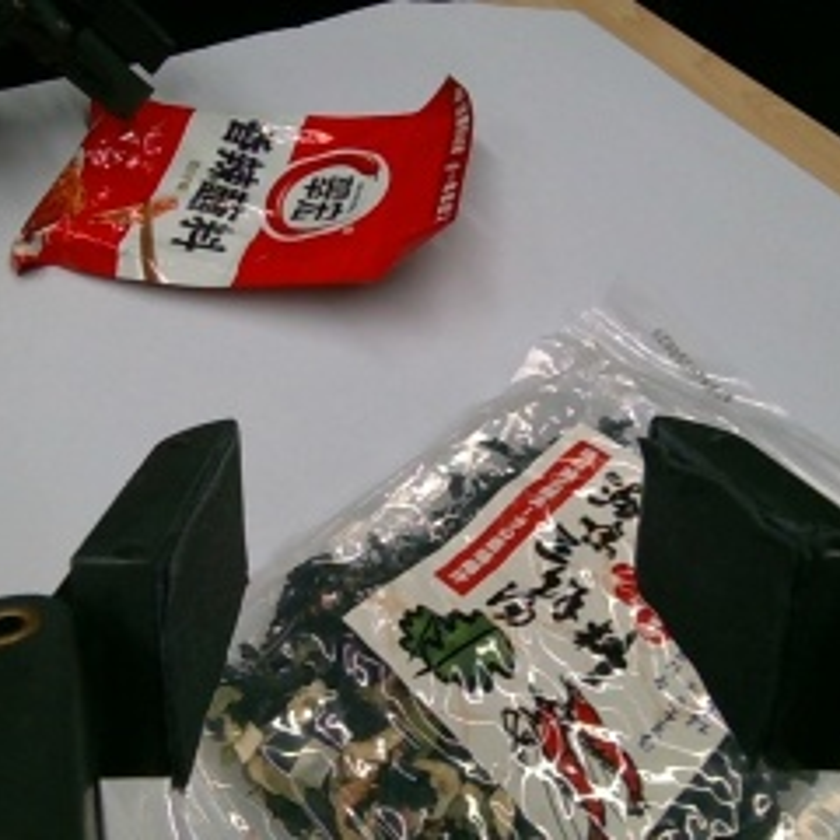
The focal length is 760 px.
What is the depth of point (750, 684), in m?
0.08
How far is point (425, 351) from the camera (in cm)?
33.5
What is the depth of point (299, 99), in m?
0.46
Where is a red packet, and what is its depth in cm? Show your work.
Position in the image: (204, 201)
Endpoints: (32, 211), (465, 176)
Size in the image = √((465 - 32)² + (211 - 176)²) = 434 px
True size ≈ 20.9 cm
Distance from the camera = focal length × true size / size in the image = 760 × 20.9 / 434 = 36.6 cm
